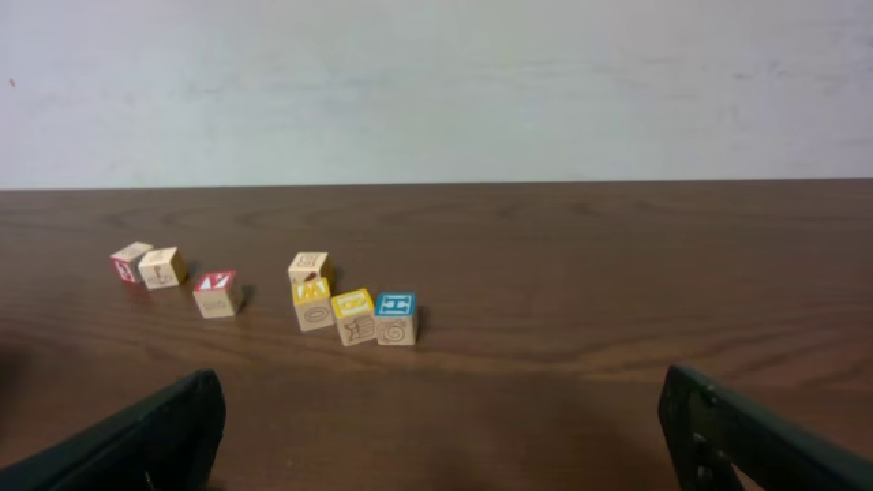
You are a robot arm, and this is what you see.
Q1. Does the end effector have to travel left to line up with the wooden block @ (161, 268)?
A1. Yes.

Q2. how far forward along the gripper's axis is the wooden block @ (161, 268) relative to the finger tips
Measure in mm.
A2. ~303 millimeters.

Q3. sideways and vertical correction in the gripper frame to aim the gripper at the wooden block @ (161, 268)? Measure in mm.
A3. Left: 264 millimeters, then down: 127 millimeters.

